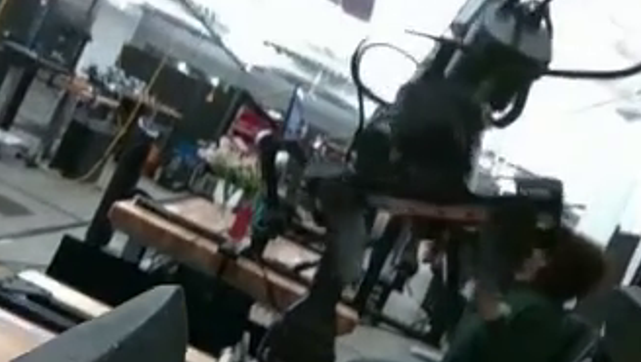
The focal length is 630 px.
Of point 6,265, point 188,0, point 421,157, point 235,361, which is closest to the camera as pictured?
point 421,157

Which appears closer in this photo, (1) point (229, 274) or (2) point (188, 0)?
(1) point (229, 274)

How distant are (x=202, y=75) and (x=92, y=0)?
46.22 inches

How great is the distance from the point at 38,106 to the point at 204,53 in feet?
5.334

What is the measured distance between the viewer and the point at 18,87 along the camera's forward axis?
5.904 metres

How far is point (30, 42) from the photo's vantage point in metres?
5.807

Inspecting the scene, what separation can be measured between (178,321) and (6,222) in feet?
15.038

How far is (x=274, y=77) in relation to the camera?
5803 millimetres

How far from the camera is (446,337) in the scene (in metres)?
2.269

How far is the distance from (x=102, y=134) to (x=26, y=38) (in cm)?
105.1

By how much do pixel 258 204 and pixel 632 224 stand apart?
11.842ft

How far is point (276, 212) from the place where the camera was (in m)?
2.041

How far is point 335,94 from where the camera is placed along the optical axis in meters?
5.797

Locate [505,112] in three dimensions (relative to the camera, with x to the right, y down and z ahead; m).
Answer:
(0.137, -0.051, 0.467)

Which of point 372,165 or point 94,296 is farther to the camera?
point 94,296

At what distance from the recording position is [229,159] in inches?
101.75

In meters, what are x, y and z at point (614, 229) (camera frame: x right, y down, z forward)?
(2.270, 0.377, 4.775)

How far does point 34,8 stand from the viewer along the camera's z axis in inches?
228.60

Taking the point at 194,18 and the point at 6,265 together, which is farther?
the point at 194,18

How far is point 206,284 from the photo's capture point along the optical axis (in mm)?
1900

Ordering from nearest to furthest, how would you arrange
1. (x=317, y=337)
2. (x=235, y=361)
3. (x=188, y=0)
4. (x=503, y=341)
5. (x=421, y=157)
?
1. (x=421, y=157)
2. (x=317, y=337)
3. (x=235, y=361)
4. (x=503, y=341)
5. (x=188, y=0)

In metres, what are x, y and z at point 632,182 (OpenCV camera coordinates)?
(2.416, 0.015, 4.802)

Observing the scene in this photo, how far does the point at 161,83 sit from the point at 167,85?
5.5cm
